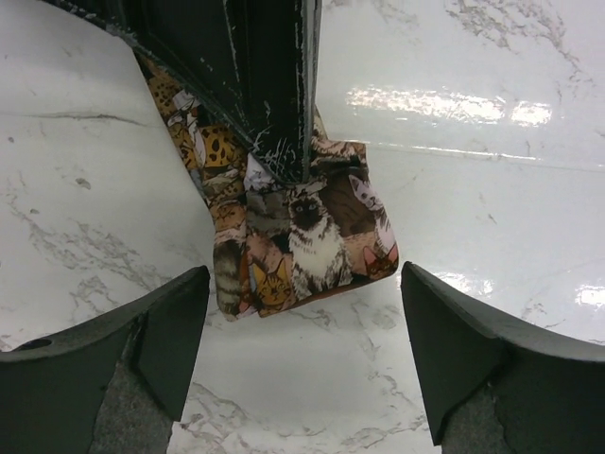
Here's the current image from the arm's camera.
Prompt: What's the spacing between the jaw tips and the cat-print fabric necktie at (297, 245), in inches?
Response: approx. 0.9 inches

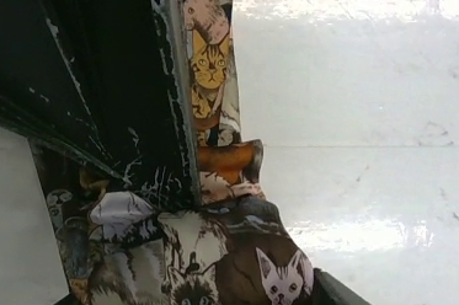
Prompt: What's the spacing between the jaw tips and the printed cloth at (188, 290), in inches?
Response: approx. 1.2 inches

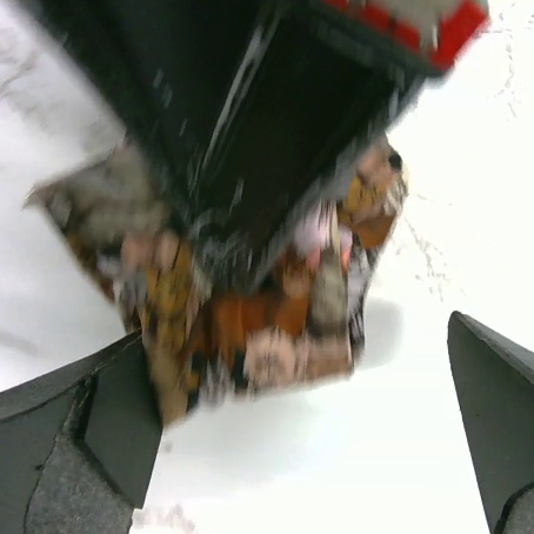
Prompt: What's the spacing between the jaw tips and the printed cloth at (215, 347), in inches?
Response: approx. 1.4 inches

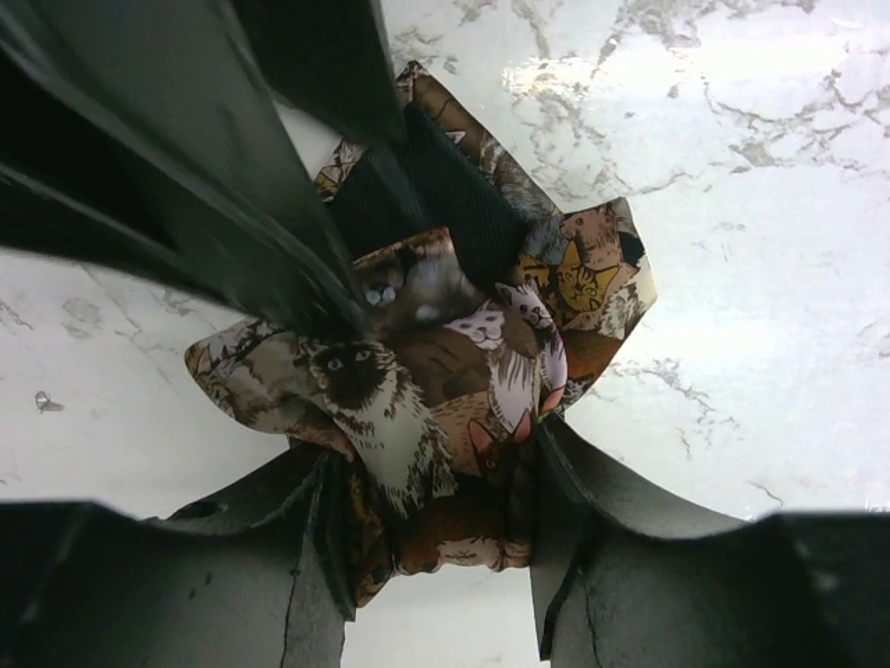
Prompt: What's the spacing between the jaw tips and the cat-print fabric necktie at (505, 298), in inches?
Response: approx. 1.6 inches

